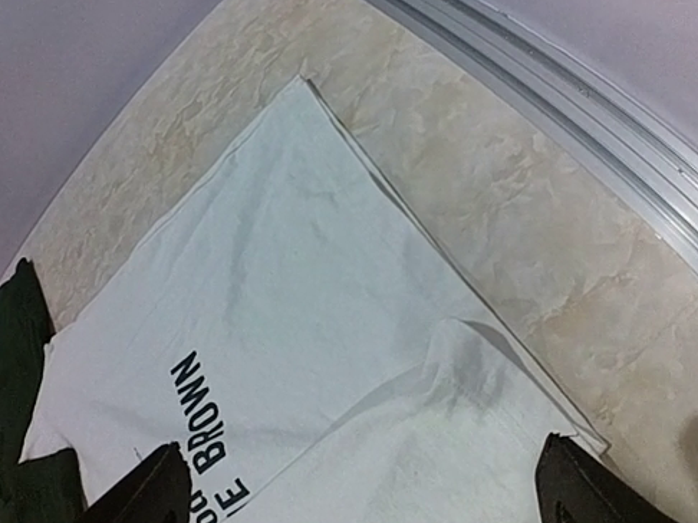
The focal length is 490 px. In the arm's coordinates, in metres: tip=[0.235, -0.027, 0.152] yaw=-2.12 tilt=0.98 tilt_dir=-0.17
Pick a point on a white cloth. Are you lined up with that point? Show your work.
White cloth: at (287, 290)
Going straight down, the gripper lands at: (513, 445)
Error right in the image ≈ -0.133 m
Error up in the image ≈ 0.101 m
Image right, in the arm's axes = (cos(yaw), sin(yaw)) = (cos(-2.12), sin(-2.12)) = (-0.522, -0.853)
Image up, in the arm's axes = (-sin(yaw), cos(yaw)) = (0.853, -0.522)
Move = error right * image right + error up * image up = -0.133 * (-0.522, -0.853) + 0.101 * (0.853, -0.522) = (0.156, 0.061) m
Goal = tip + move = (0.235, -0.027) + (0.156, 0.061) = (0.391, 0.034) m
Distance to move = sqrt(0.156^2 + 0.061^2) = 0.168 m
Lined up (within 0.02 m)? 0.168 >= 0.02, so no
